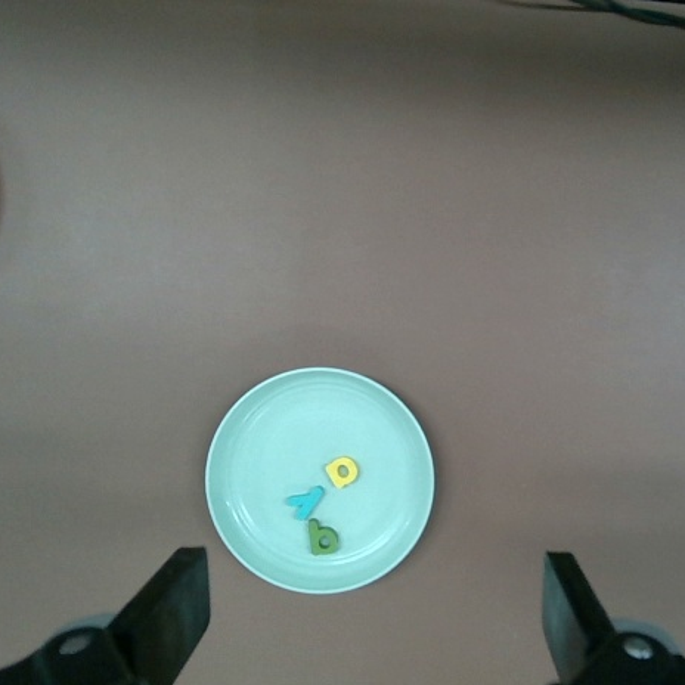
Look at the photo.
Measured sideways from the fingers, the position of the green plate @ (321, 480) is 7 centimeters left.
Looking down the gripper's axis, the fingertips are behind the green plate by 34 centimeters.
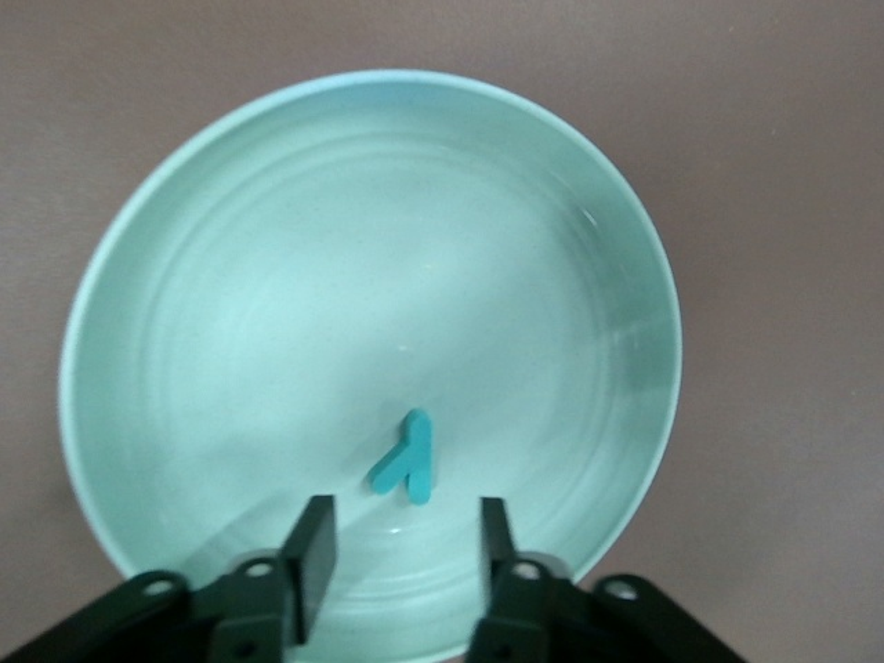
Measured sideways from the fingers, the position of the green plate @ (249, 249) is 5 centimeters left.
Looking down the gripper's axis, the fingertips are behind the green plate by 1 centimeter.
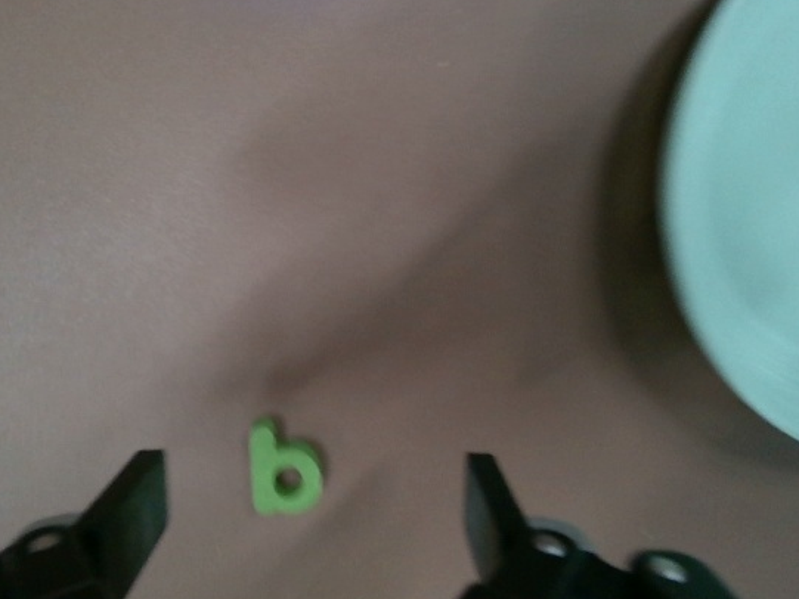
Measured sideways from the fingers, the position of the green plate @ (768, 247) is 15 centimeters right.
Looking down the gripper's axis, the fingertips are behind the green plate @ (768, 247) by 4 centimeters.
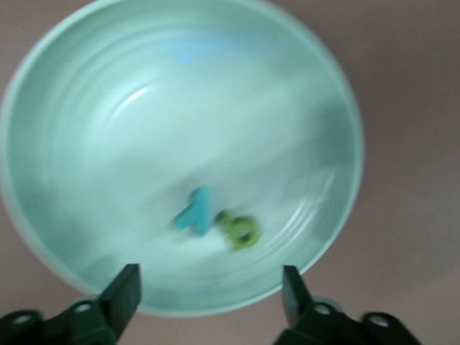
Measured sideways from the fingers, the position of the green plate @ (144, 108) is 4 centimeters left.
